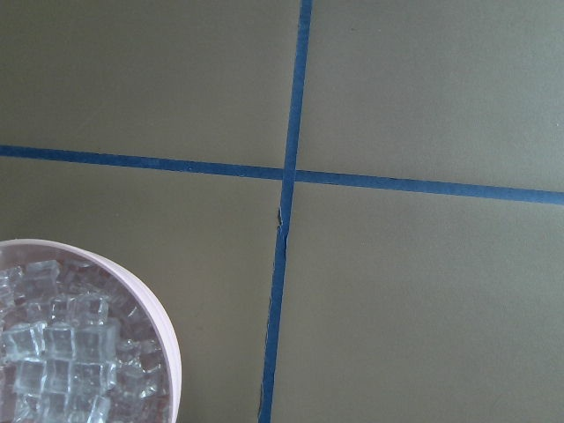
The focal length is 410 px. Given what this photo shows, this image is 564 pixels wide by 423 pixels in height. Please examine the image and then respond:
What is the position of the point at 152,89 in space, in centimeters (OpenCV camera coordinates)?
(-11.8, -10.9, 36.9)

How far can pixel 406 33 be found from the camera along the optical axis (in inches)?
13.99

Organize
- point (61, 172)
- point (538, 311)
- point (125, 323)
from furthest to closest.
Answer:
point (61, 172), point (538, 311), point (125, 323)

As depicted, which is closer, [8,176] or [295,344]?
[295,344]

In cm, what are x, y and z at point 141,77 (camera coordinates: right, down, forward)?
(-12.9, -12.1, 37.0)

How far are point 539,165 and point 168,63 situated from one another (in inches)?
13.18

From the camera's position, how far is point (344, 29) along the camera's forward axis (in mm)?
359

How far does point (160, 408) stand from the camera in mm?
303

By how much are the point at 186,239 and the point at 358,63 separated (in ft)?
0.710

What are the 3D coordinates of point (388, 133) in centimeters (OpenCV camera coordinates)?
(9.1, -6.6, 35.2)

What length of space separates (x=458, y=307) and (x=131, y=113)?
33.3 cm

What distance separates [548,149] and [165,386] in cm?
36.2

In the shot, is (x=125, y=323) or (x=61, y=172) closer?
(x=125, y=323)

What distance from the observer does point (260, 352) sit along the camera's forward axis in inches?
13.81

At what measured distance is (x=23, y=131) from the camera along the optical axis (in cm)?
37.6

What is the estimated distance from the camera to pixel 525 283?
33.9 centimetres

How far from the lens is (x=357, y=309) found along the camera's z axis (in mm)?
347

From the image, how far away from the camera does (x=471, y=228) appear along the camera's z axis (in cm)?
34.4

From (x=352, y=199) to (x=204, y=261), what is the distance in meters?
0.141

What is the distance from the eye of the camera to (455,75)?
0.351 m

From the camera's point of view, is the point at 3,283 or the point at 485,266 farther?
the point at 485,266

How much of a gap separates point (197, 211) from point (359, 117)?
0.163 m

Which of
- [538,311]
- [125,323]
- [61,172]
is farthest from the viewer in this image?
[61,172]
